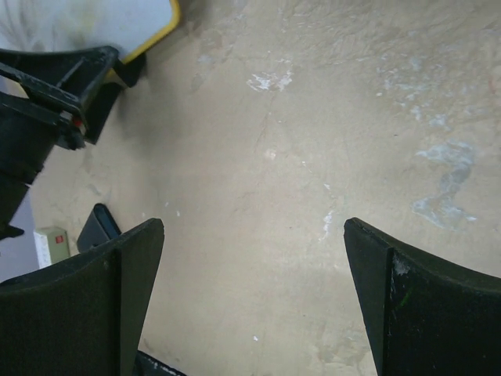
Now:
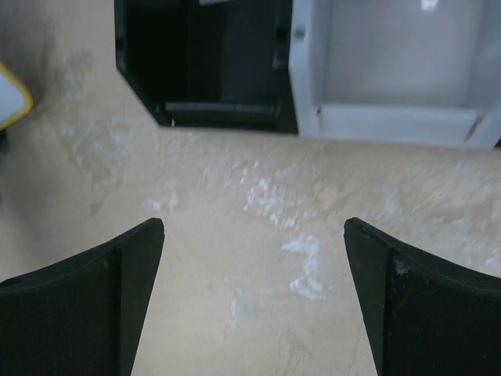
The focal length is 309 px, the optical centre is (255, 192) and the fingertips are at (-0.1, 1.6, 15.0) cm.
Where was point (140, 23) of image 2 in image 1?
out of view
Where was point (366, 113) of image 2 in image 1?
out of view
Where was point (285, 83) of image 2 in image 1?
out of view
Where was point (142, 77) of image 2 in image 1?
out of view
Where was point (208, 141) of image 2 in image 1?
[349, 2]
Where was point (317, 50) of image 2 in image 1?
out of view
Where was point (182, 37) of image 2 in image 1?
out of view
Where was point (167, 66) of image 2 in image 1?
out of view
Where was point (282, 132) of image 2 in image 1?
out of view
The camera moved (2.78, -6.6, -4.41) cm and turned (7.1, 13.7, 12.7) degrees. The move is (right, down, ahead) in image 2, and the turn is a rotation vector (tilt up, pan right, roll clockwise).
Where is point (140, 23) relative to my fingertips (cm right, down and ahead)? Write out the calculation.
Match in image 1: out of view, so can't triangulate
Estimated depth ≈ 20.3 cm
Right of the camera ≈ -7.7 cm
Down from the camera ≈ -11.3 cm
From the fingertips = (right, down, depth) - fingertips = (-7.7, -11.3, 20.3) - (-0.1, 1.6, 15.0) = (-7.6, -12.9, 5.3) cm
Between the fingers? no
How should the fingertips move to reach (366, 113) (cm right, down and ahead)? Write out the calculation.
Match in image 1: out of view, so can't triangulate
Estimated depth ≈ 18.9 cm
Right of the camera = (x - centre x) · depth / focal length = (366 - 255) · 18.9 / 309 = 6.8 cm
Down from the camera = (y - centre y) · depth / focal length = (113 - 192) · 18.9 / 309 = -4.8 cm
From the fingertips = (right, down, depth) - fingertips = (6.8, -4.8, 18.9) - (-0.1, 1.6, 15.0) = (6.9, -6.4, 3.9) cm
Between the fingers? no
